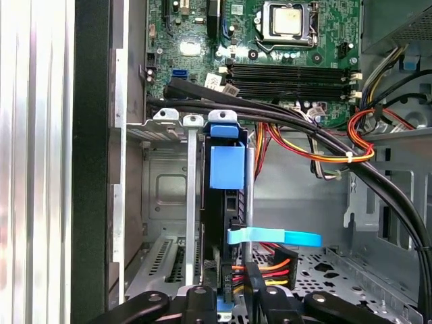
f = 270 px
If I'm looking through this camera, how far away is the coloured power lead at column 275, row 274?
6.6 inches.
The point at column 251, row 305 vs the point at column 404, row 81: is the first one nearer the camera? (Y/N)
Y.
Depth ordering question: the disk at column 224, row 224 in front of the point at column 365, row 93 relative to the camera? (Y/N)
Y.
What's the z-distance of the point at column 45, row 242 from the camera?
12.3 inches.
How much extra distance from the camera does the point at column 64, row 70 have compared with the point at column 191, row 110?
2.8 inches.
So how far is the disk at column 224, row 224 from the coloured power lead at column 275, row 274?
1.8 inches.
